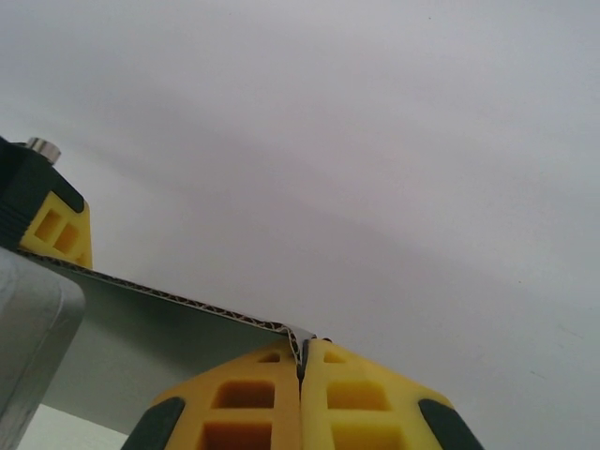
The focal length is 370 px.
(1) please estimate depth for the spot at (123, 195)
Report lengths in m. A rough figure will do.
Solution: Around 0.27 meters.
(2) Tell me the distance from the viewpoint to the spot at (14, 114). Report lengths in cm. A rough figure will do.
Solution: It's roughly 32 centimeters from the lens.
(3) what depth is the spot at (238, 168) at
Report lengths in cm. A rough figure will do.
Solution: About 28 centimeters from the camera.
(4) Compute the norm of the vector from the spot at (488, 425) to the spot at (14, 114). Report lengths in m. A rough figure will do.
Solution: I'd say 0.42 meters.
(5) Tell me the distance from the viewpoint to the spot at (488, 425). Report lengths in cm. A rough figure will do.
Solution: About 19 centimeters from the camera.
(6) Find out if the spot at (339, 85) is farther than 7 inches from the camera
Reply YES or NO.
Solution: YES
